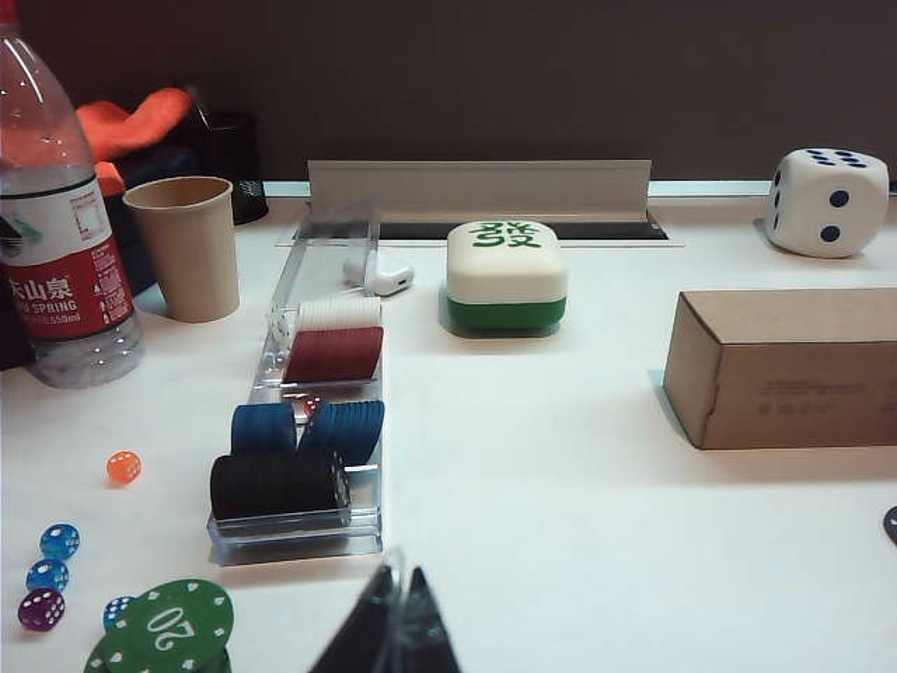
the long brown rectangular box @ 785,368 to the white-and-green rounded case @ 508,274 straight line - 0.181 m
the paper cup @ 184,246 estimated length - 0.109 m
